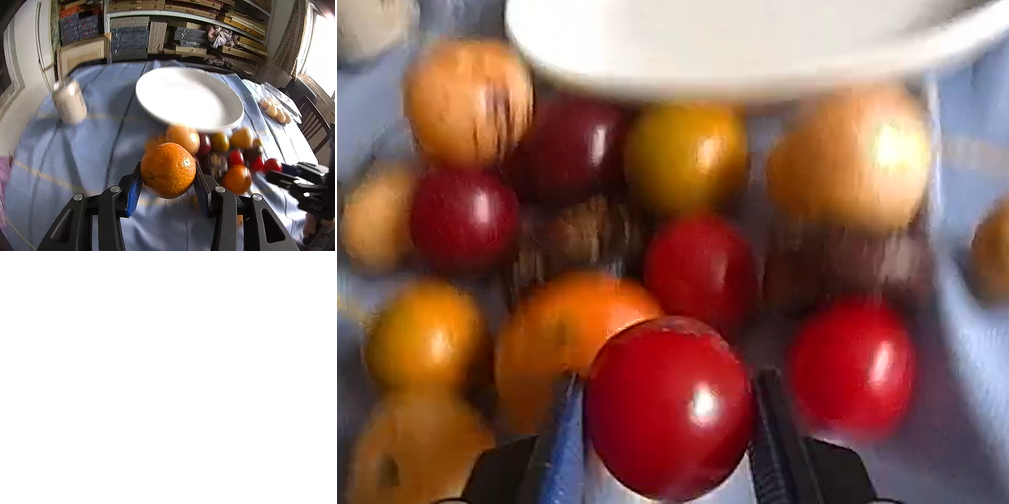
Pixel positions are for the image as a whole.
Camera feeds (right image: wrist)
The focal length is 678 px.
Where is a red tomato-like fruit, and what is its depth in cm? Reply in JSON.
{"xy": [671, 410], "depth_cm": 10.5}
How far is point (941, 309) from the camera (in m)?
0.14
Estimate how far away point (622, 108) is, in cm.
21.8
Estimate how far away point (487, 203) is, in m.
0.21
